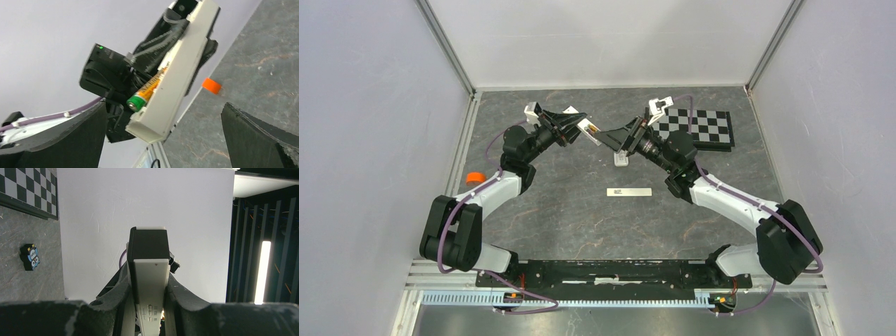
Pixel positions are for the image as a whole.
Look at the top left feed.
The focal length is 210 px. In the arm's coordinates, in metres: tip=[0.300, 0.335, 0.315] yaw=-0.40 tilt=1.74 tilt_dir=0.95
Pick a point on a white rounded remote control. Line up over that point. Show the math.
White rounded remote control: at (180, 62)
Going straight down, the gripper lands at: (164, 106)
Gap right in the picture: about 0.023 m
Gap up in the picture: about 0.027 m
Picture right, in the arm's axes = (cos(yaw), sin(yaw)) = (cos(-0.40), sin(-0.40)) = (0.921, -0.389)
Picture up, in the arm's axes = (-sin(yaw), cos(yaw)) = (0.389, 0.921)
Move = gap right * picture right + gap up * picture up = 0.023 * (0.921, -0.389) + 0.027 * (0.389, 0.921) = (0.032, 0.016) m
Goal = tip + move = (0.300, 0.335) + (0.032, 0.016) = (0.332, 0.351) m
Distance to move = sqrt(0.032^2 + 0.016^2) = 0.036 m
Lined up before the move (within 0.02 m)? 0.036 >= 0.02, so no
